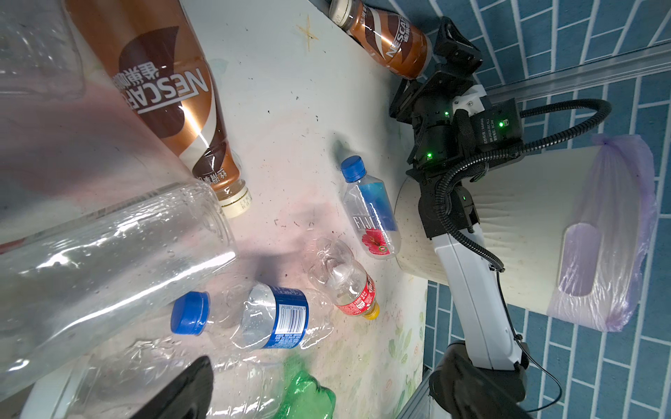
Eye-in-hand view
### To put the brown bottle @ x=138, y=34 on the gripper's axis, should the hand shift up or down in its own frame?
up

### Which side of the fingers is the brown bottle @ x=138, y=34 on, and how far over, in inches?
3.9 in left

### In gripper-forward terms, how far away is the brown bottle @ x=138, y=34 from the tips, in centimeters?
9.8 cm

